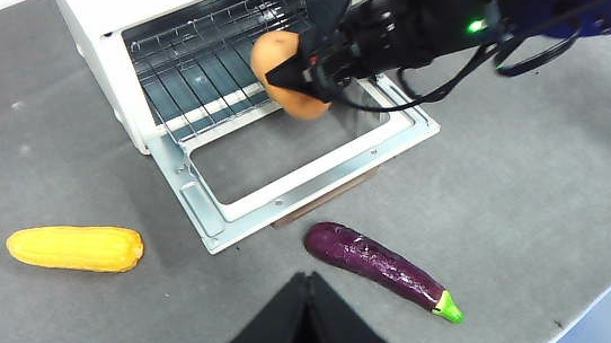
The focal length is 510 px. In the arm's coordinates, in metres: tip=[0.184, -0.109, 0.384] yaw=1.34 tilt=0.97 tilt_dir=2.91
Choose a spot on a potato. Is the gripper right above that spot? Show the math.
Potato: at (271, 52)
Spot straight below the gripper: below the image
Offset right in the image ≈ -0.035 m
Offset up in the image ≈ 0.345 m
Image right, in the arm's axes = (cos(yaw), sin(yaw)) = (cos(1.34), sin(1.34)) = (0.229, 0.973)
Image up, in the arm's axes = (-sin(yaw), cos(yaw)) = (-0.973, 0.229)
Move = offset right × image right + offset up × image up = -0.035 × (0.229, 0.973) + 0.345 × (-0.973, 0.229) = (-0.344, 0.045) m
Target = tip + move = (0.184, -0.109) + (-0.344, 0.045) = (-0.160, -0.064) m
Length of the move = √((-0.344)² + 0.045²) = 0.347 m
Lined up (within 0.02 m)? 0.347 ≥ 0.02, so no
